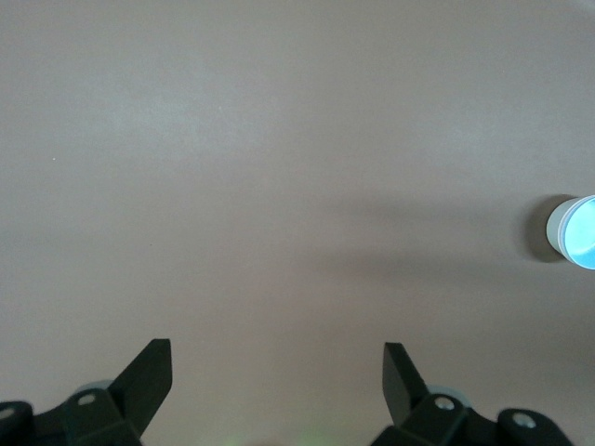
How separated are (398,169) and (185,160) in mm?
350

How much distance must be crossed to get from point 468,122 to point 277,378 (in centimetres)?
55.2

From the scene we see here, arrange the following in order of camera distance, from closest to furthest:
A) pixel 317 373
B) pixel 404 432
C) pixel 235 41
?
pixel 404 432
pixel 235 41
pixel 317 373

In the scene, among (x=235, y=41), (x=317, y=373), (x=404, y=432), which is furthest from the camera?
(x=317, y=373)

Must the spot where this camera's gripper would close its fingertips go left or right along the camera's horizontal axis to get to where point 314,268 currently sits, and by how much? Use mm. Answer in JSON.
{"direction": "right", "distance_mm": 35}

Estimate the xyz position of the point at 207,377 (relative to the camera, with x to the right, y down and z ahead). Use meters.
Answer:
(-0.169, 0.274, 0.652)

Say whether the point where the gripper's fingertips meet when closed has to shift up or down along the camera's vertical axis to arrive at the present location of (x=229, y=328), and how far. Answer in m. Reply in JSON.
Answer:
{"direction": "down", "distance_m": 0.118}

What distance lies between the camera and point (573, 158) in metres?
0.598

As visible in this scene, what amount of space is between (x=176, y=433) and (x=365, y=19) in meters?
0.795

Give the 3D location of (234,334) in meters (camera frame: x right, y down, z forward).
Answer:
(-0.117, 0.192, 0.639)

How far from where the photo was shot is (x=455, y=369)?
25.75 inches

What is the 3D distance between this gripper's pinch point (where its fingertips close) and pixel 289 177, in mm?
454

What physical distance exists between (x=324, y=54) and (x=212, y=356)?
548mm

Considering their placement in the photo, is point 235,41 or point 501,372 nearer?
point 235,41

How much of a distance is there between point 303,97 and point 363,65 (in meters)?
0.107

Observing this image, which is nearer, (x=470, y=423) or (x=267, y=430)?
(x=470, y=423)

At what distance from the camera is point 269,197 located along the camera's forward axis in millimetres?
600

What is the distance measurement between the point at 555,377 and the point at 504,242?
0.282m

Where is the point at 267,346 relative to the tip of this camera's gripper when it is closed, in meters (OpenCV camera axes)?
(-0.049, 0.151, 0.479)

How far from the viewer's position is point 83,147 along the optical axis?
1.906ft

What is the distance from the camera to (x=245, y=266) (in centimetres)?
61.9

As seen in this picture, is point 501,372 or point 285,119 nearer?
point 285,119

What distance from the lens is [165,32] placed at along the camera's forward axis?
0.554 metres

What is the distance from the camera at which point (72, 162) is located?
58.5cm

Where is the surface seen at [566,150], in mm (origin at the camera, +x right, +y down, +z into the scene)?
(444, -127, 595)

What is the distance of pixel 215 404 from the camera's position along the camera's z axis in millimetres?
662

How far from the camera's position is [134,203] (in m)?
0.598
